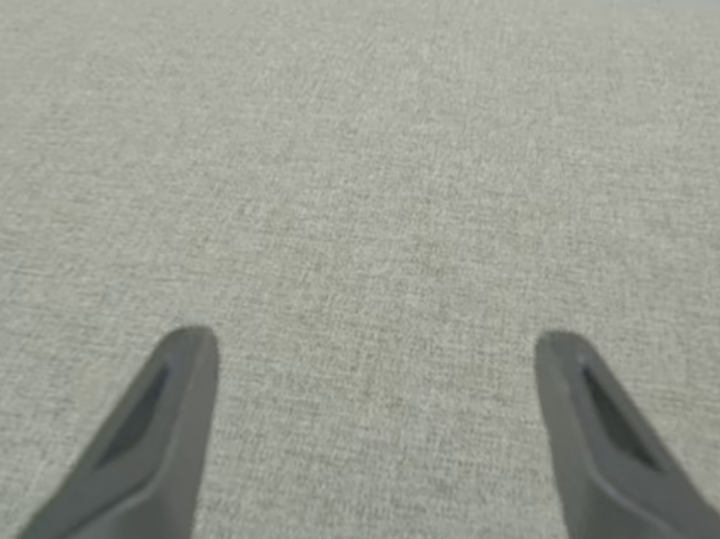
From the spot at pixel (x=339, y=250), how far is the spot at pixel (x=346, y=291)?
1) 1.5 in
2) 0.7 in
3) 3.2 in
2
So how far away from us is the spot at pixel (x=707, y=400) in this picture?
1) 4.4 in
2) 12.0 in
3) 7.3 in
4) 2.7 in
3
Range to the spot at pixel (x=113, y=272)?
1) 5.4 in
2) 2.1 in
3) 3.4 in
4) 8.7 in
4
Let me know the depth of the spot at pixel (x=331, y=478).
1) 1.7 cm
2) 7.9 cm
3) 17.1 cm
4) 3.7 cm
3
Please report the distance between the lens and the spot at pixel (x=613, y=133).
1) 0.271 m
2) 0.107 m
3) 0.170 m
1
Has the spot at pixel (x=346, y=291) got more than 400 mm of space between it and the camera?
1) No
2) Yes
1
